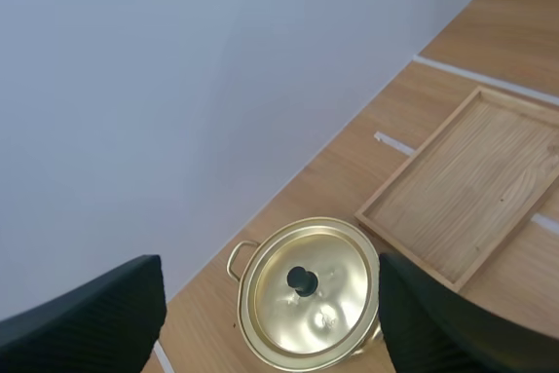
object width the black knob at x=301, y=279: 3 centimetres.
